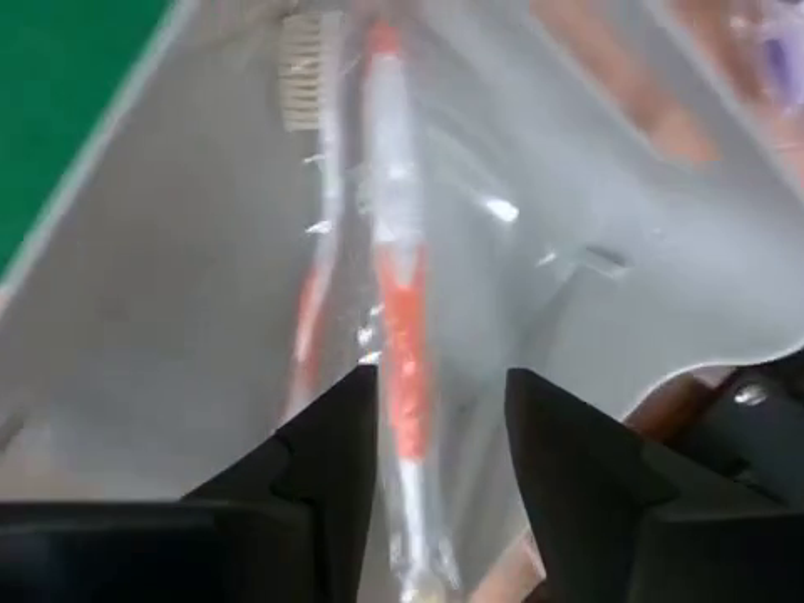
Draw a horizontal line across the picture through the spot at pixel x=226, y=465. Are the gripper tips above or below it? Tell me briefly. In the picture, the gripper tips are above the spot at pixel x=226, y=465.
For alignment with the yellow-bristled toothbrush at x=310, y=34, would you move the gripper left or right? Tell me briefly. Confirmed: left.
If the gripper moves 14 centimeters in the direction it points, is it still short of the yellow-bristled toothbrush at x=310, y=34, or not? no
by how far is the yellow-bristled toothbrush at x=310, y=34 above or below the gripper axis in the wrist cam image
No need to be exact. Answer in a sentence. That's 7 centimeters up, gripper frame.
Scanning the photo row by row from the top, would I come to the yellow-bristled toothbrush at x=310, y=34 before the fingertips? Yes.
